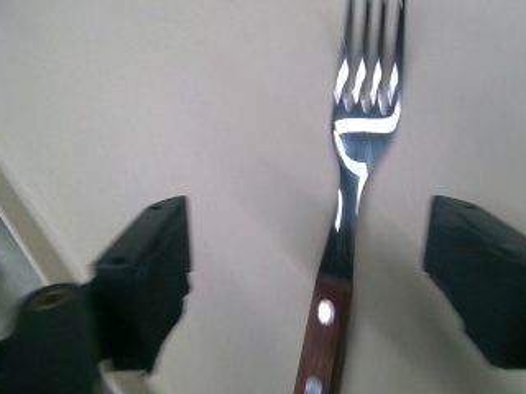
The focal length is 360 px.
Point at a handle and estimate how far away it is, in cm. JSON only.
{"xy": [331, 347], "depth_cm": 13.1}
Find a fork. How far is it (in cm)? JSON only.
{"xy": [367, 102], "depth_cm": 13.5}
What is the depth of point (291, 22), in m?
0.146
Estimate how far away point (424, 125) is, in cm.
12.8
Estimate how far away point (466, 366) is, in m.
0.118
